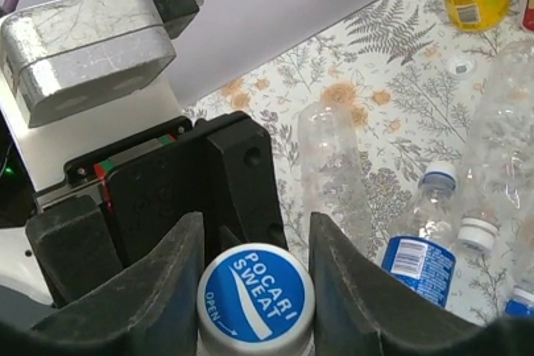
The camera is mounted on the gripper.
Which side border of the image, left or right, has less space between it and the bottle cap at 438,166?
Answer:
Right
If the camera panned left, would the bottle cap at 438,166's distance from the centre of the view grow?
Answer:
Yes
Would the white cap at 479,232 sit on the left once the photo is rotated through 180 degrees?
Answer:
Yes
